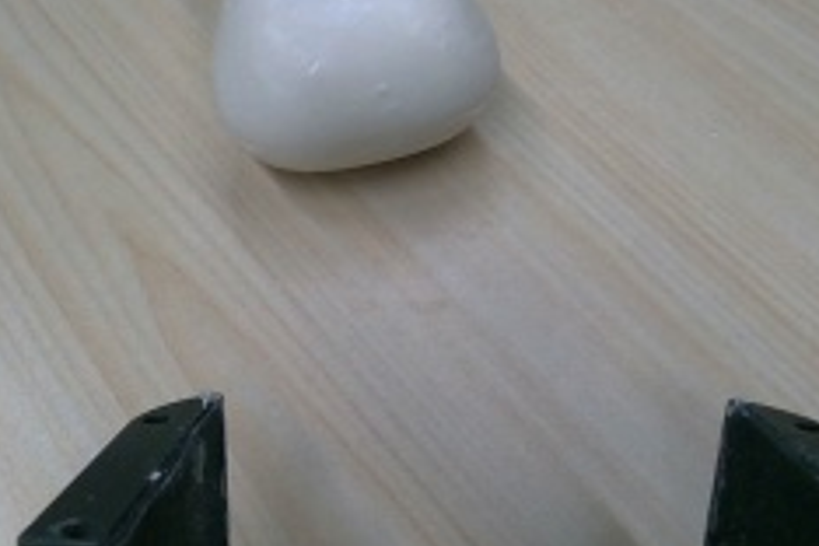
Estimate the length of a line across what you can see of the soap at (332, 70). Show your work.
Physical size ≈ 5.0 cm
Edges: (211, 70), (498, 70)
Apparent size = 498 - 211 = 287 px
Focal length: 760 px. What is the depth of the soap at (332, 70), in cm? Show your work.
Depth = focal length · physical size / apparent size = 760 · 5.0 / 287 = 13.2 cm
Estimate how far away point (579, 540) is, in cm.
12.4
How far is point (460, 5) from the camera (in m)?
0.131
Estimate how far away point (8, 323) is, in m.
0.138
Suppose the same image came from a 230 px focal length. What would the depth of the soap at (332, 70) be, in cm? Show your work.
Depth = focal length · physical size / apparent size = 230 · 5.0 / 287 = 4.0 cm
